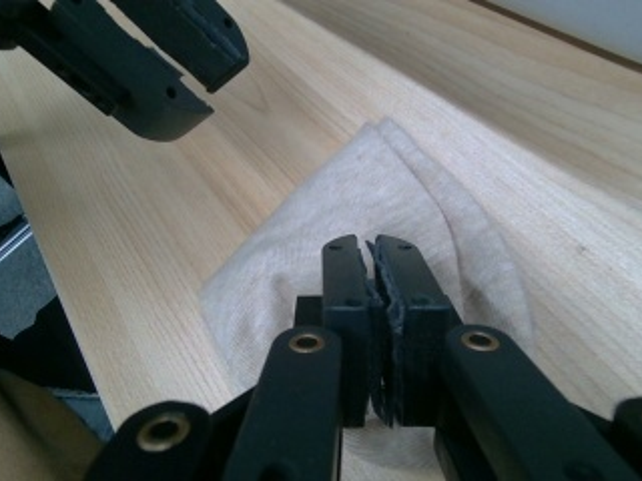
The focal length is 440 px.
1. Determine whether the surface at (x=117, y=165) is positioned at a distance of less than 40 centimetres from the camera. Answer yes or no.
Yes
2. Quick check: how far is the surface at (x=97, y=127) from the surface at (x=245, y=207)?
I get 11.7 centimetres.
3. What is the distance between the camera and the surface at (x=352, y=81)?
Around 19.0 centimetres.
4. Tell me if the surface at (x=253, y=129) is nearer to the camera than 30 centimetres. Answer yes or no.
Yes
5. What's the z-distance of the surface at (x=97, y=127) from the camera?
It's about 23.7 centimetres away.
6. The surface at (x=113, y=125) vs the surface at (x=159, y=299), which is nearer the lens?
Looks like the surface at (x=159, y=299).
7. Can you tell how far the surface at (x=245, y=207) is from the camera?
Approximately 18.1 centimetres.
